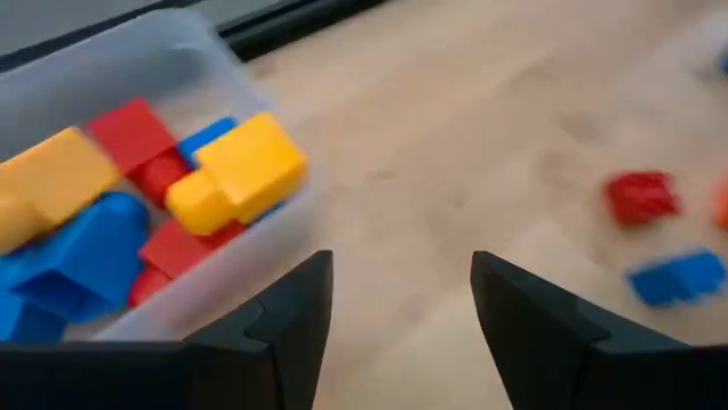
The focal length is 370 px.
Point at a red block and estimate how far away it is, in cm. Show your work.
Position in the image: (643, 201)
Edges: (634, 172), (648, 221)
Size in pixels = sqrt((648 - 634)^2 + (221 - 172)^2) = 51 px
Physical size ≈ 3.3 cm
Depth = focal length * physical size / size in pixels = 370 * 3.3 / 51 = 23.9 cm
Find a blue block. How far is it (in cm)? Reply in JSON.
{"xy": [74, 277], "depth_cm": 14.5}
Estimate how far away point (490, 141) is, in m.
0.257
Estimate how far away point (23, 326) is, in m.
0.152
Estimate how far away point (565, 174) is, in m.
0.254
